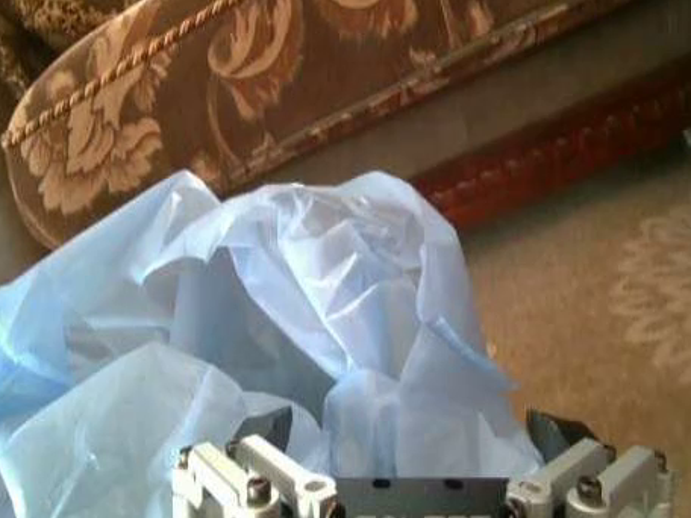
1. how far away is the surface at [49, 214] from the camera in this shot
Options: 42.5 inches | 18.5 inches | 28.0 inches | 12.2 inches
28.0 inches
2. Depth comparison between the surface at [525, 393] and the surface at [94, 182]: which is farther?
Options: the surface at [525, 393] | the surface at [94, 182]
the surface at [94, 182]
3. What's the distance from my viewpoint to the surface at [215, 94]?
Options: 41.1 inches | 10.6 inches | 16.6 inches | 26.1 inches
26.1 inches
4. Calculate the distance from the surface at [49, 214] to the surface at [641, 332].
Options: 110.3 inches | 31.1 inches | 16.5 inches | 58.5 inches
31.1 inches
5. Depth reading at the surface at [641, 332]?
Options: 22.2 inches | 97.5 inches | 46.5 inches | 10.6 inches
22.2 inches
